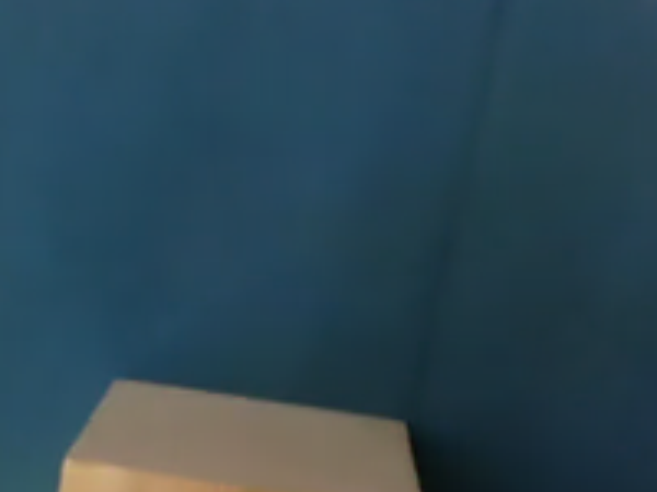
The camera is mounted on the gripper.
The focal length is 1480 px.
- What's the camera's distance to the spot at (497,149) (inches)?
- 11.5 inches
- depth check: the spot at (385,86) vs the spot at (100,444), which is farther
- The spot at (385,86)
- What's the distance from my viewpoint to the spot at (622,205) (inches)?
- 11.6 inches
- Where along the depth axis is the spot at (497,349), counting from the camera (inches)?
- 11.7 inches
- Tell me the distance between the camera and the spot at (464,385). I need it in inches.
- 11.7 inches
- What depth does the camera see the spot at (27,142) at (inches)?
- 11.5 inches
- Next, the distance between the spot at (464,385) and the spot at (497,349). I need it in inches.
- 0.4 inches
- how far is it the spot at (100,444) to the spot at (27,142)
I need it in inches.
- 2.8 inches
